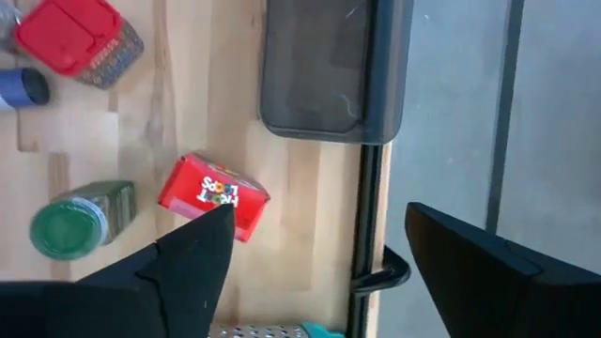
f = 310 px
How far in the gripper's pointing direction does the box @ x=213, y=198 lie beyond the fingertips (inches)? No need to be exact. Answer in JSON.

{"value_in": 4}

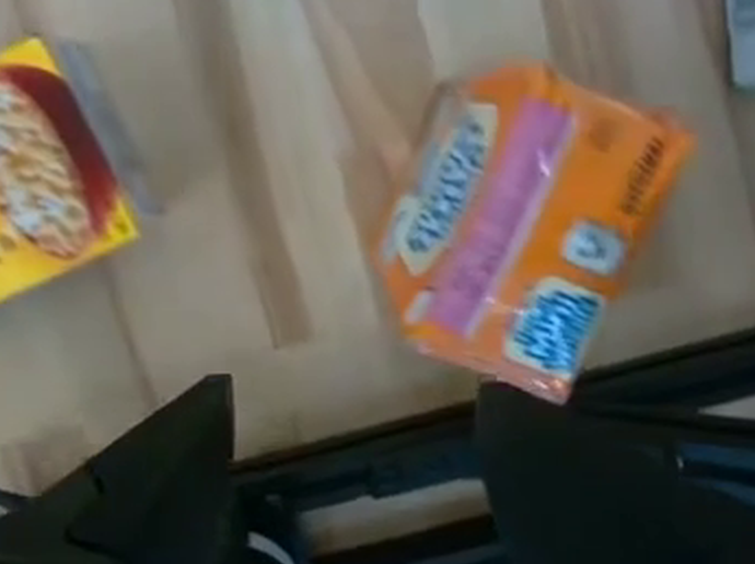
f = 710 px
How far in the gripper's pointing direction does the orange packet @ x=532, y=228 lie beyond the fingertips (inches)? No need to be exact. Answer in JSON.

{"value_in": 2}

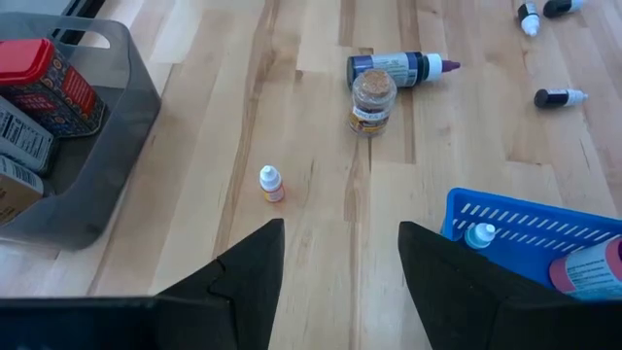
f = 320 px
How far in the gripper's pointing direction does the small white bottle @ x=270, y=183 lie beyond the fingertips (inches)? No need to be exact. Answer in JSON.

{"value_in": 6}

